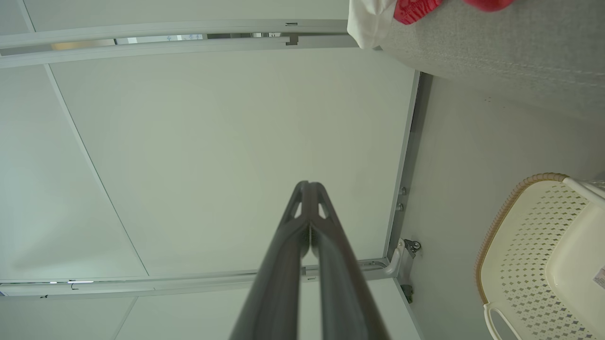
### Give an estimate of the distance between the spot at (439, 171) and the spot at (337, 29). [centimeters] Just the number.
58

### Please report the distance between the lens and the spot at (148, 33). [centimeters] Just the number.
69

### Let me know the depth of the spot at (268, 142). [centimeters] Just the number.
86

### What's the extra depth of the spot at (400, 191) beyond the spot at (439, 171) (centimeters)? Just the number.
24

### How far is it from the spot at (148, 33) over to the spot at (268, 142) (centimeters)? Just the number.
50

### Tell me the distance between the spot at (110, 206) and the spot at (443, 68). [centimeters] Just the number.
120

